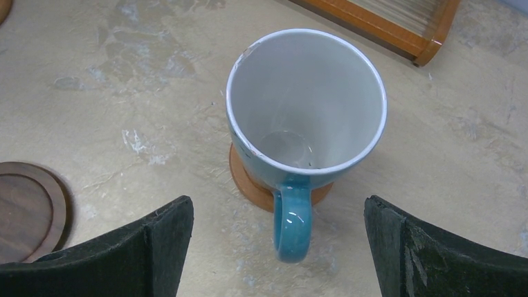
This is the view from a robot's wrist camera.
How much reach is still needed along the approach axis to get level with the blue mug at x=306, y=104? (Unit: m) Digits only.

0.085

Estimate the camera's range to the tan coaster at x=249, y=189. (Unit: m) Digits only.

0.237

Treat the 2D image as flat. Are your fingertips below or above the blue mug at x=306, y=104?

below

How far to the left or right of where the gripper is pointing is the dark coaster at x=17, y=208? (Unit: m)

left 0.188

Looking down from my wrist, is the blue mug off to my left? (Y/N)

N

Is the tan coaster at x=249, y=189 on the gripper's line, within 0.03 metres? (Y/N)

N

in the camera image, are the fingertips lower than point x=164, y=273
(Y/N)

N

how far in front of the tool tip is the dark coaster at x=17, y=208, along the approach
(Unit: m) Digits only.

0.031

